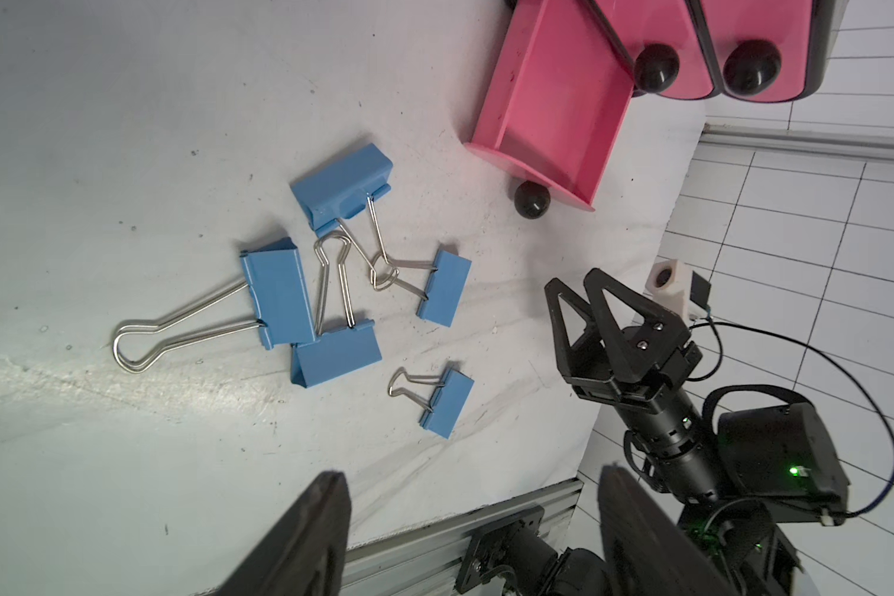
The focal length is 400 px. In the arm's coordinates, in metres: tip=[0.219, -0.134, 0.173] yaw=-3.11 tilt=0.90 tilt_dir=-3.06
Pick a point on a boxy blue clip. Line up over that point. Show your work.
Boxy blue clip: at (334, 191)
Spot straight below the gripper: (195, 281)
Error right in the picture ~ 0.069 m
Error up in the picture ~ 0.028 m
Picture right, in the arm's axes = (cos(yaw), sin(yaw)) = (cos(-3.11), sin(-3.11)) = (-1.000, -0.032)
Picture up, in the arm's axes = (-sin(yaw), cos(yaw)) = (0.032, -1.000)
Move = error right * picture right + error up * picture up = 0.069 * (-1.000, -0.032) + 0.028 * (0.032, -1.000) = (-0.068, -0.030) m
Target = tip + move = (0.219, -0.134) + (-0.068, -0.030) = (0.151, -0.164) m
Length of the move = sqrt((-0.068)**2 + (-0.030)**2) = 0.074 m
Lined up to begin with (within 0.02 m)? 0.074 >= 0.02, so no
